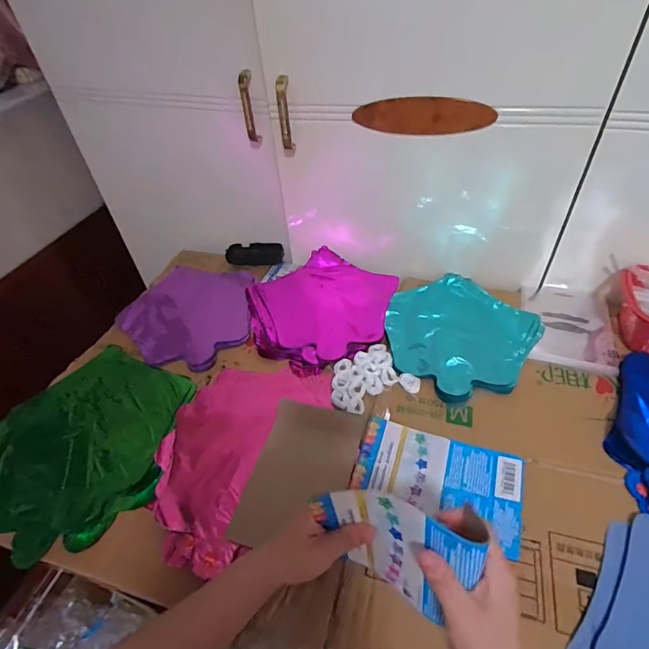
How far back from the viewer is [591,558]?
16.67 inches

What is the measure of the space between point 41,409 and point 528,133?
0.79 meters

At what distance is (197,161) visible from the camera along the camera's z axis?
3.616ft

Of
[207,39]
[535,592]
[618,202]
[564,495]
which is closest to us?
[535,592]

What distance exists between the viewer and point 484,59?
0.60 metres

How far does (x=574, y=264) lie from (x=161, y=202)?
37.52 inches

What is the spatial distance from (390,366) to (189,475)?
30.5 centimetres

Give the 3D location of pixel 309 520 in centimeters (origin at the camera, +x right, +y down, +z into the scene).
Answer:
(-1.3, 17.0, 36.0)

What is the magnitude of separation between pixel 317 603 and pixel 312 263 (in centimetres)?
55.6

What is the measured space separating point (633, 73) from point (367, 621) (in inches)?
28.82

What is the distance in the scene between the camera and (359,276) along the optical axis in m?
0.77

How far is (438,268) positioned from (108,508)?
61.3cm

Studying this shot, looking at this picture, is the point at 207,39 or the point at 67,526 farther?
the point at 207,39

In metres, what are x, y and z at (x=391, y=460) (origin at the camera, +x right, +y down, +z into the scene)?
(0.081, 0.164, 0.499)

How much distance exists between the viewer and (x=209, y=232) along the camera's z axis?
120.3 cm

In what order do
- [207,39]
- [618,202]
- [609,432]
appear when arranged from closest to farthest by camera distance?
1. [609,432]
2. [618,202]
3. [207,39]

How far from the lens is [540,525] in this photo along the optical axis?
45.1 centimetres

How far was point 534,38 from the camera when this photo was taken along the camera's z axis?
1.903ft

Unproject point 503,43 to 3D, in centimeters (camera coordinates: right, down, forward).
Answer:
(25.4, -39.9, 58.8)

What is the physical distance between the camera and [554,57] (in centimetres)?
58.5

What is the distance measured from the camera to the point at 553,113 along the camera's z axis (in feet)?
1.83
